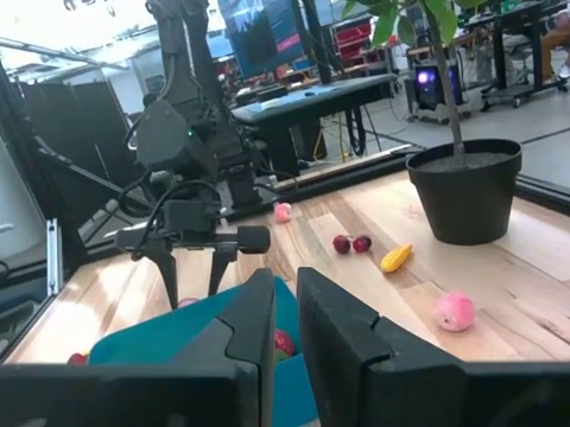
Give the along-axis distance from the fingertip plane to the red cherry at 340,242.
372 mm
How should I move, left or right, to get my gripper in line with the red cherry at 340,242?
Right
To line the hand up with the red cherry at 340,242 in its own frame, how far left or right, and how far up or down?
Right: 111 mm / down: 159 mm
